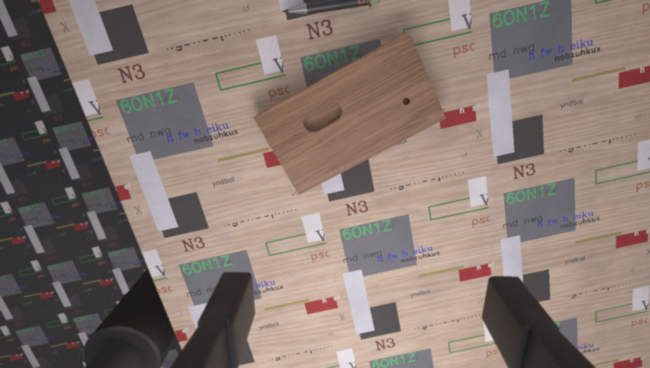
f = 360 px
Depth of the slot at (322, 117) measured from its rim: 8 millimetres
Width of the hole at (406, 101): 7 millimetres
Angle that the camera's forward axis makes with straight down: 17 degrees
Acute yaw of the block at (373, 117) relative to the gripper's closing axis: 28 degrees
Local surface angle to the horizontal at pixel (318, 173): 0 degrees
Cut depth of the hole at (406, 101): 7 millimetres
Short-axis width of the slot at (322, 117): 20 millimetres
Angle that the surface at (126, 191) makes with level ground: 0 degrees
